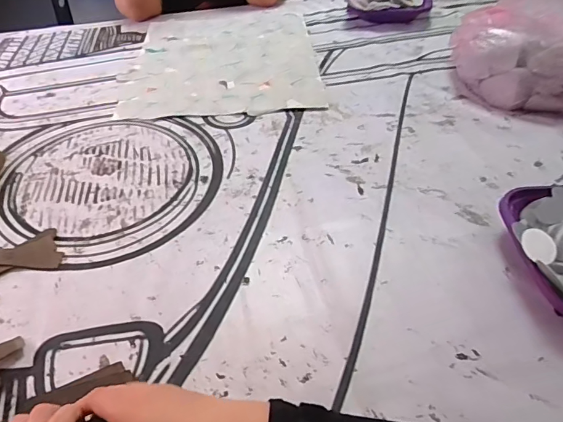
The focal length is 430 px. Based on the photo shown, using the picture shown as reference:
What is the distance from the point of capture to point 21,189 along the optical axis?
0.60m

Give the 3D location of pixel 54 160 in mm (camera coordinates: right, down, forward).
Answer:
(-363, -80, 647)

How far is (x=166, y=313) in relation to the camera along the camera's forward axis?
452 millimetres

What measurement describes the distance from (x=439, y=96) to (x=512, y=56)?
117mm

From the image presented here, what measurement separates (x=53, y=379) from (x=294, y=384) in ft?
0.78

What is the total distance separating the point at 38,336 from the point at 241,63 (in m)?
0.63

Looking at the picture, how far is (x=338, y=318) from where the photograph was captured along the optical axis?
452 mm

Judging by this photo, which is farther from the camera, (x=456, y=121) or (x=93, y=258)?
(x=456, y=121)

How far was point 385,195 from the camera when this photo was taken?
59.1cm

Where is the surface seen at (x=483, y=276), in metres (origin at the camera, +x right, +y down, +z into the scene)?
(0.222, 0.074, 0.506)

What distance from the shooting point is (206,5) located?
1194 mm

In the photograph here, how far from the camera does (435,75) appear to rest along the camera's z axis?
2.676ft

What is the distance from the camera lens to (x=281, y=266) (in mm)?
503

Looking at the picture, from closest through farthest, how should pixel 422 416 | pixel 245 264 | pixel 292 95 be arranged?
pixel 422 416, pixel 245 264, pixel 292 95

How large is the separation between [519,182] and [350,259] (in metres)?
0.27

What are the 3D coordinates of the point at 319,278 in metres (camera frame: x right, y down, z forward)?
(0.041, 0.077, 0.491)

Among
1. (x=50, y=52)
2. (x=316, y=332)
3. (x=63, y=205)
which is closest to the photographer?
(x=316, y=332)

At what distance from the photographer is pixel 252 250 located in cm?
52.0

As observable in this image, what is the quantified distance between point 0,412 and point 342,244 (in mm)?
401

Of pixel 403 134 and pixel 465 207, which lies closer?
pixel 465 207

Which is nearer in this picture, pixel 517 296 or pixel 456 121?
pixel 517 296

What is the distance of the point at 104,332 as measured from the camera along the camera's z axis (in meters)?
0.43

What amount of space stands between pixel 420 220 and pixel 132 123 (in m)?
0.49
